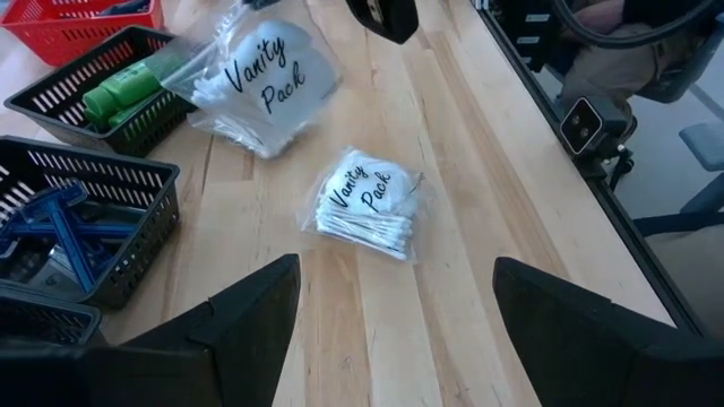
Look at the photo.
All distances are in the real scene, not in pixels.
<question>Please estimate how far the spot at column 328, row 258 lies from the spot at column 487, row 106.</question>
<answer>It's about 26.4 cm.</answer>
<question>Say how much deeper the spot at column 492, row 132 sits than the spot at column 120, row 230.</question>
<answer>The spot at column 492, row 132 sits 11.6 cm further back.</answer>
<question>In this picture, how far from the camera is the spot at column 474, row 228?</question>
<answer>The camera is 31.6 cm from the spot at column 474, row 228.</answer>
<question>What's the depth of the spot at column 328, row 258 in this frame?</question>
<answer>Maybe 29.3 cm.</answer>
<question>Let me know the depth of the spot at column 466, row 59.</question>
<answer>It's roughly 48.0 cm from the lens.</answer>
<question>How far is the spot at column 19, row 65 from me, looking through this camera?</question>
<answer>Looks like 43.4 cm.</answer>
<question>dist the spot at column 492, row 132 to the spot at column 474, row 228?</question>
<answer>Estimated: 13.3 cm.</answer>
